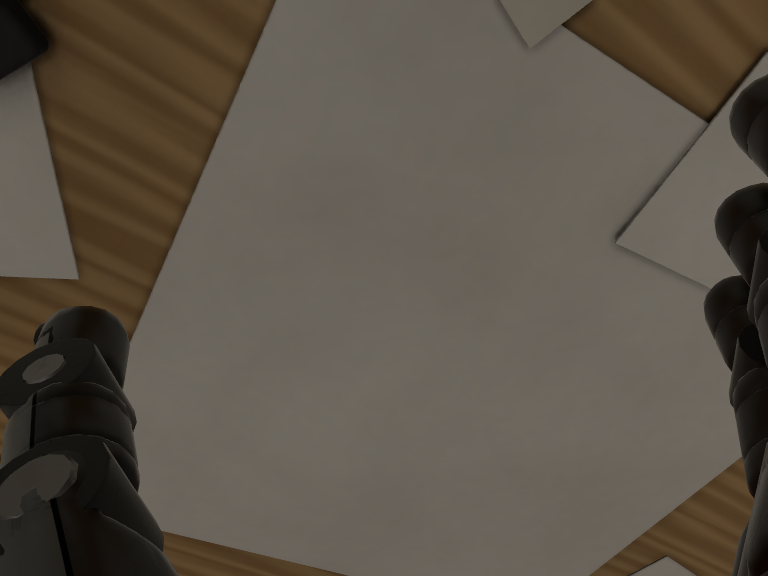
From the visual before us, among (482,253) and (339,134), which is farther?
(482,253)

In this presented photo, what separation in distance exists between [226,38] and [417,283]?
265 millimetres

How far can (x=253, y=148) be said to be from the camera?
0.485 m

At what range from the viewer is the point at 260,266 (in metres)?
0.549

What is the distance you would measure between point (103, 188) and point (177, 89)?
0.110 metres

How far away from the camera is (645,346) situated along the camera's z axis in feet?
2.093

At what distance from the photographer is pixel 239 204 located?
51.2cm

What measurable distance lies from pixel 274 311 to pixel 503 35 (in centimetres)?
31.4

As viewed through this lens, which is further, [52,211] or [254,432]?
[254,432]

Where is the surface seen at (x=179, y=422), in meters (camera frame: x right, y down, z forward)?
(-0.222, 0.146, 0.655)

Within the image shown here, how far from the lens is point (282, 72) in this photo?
452 millimetres

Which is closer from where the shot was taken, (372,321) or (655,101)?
(655,101)

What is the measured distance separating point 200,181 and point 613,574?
2.705 ft

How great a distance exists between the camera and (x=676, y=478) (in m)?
0.774

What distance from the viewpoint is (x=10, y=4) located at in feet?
1.309

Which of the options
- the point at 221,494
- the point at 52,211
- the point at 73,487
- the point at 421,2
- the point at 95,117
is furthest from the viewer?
the point at 221,494

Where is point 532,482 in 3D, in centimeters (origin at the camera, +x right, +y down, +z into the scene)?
(18.6, 24.4, 75.8)

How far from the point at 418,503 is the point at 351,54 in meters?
0.553

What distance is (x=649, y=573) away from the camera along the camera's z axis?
2.971 feet

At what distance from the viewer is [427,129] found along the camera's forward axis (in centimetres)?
48.6

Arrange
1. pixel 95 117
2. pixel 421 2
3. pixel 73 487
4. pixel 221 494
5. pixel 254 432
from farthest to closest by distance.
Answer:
pixel 221 494 → pixel 254 432 → pixel 95 117 → pixel 421 2 → pixel 73 487

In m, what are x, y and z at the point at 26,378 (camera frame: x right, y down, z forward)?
(-0.067, 0.017, 0.114)

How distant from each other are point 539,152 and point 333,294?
0.225 m
